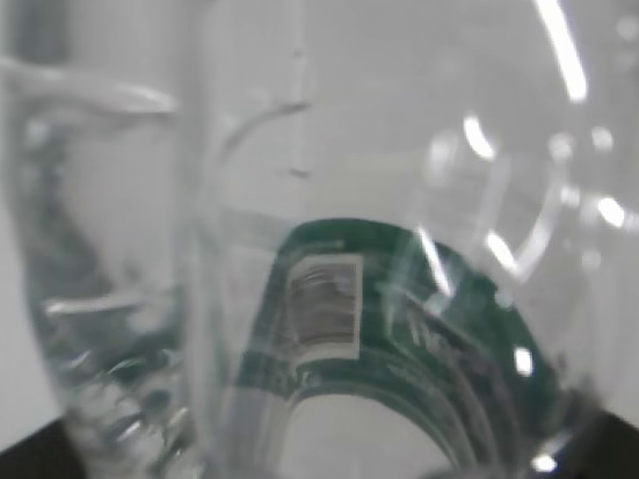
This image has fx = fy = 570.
The z-distance from the camera to the spot at pixel (x=16, y=462) is seven centimetres.
The z-distance from the camera to the spot at pixel (x=19, y=339) is thirty-seven centimetres.
The z-distance from the camera to the spot at pixel (x=14, y=433) is thirty-seven centimetres.
The z-distance from the camera to the spot at pixel (x=633, y=433) is eight centimetres.
The z-distance from the camera to the spot at pixel (x=23, y=435) is thirty-nine centimetres.
